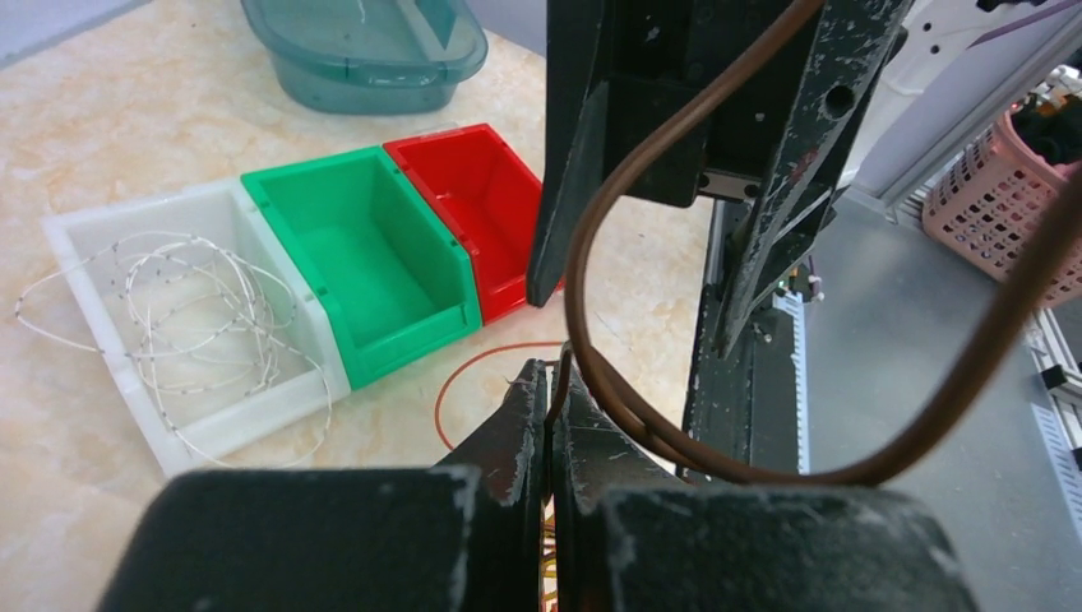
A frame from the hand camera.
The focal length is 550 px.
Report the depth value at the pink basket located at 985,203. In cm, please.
About 80.8 centimeters from the camera.

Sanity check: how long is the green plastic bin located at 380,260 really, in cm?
Probably 18.3 centimeters.

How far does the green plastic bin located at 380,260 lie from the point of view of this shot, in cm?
Its depth is about 51.0 centimeters.

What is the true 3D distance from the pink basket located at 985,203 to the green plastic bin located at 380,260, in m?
Somewhere around 0.864 meters.

